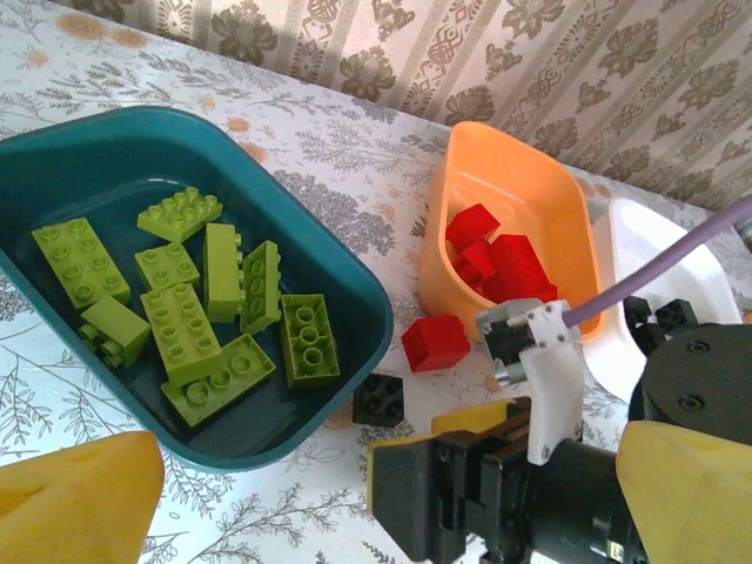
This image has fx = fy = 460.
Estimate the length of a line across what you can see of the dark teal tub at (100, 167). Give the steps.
Actual size ≈ 24.4 cm
Edge pixels: (38, 130), (326, 418)
Apparent size = √((326 - 38)² + (418 - 130)²) = 407 px
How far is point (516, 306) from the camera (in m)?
0.223
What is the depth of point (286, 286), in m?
0.354
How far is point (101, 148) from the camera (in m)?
0.309
